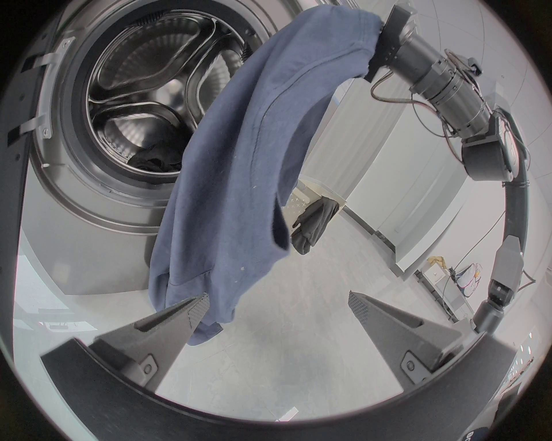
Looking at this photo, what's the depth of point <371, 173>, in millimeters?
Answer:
I'd say 1988 millimeters.
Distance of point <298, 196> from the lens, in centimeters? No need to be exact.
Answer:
Close to 64 centimeters.
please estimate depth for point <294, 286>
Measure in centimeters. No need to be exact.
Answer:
Around 61 centimeters.
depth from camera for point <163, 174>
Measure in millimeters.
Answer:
It's roughly 240 millimeters from the lens.
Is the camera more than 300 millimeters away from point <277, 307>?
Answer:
yes
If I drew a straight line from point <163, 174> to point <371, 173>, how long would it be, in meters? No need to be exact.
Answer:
Close to 2.50 meters.
